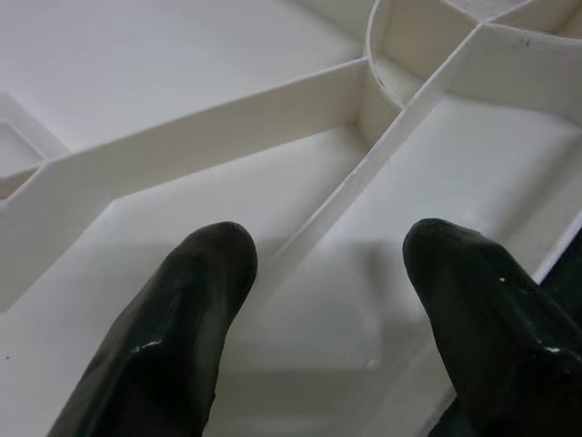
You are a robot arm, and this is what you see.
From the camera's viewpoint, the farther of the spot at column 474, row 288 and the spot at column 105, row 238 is the spot at column 105, row 238.
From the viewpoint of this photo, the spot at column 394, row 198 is 5.1 inches away.
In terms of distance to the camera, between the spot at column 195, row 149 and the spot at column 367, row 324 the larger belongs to the spot at column 195, row 149.
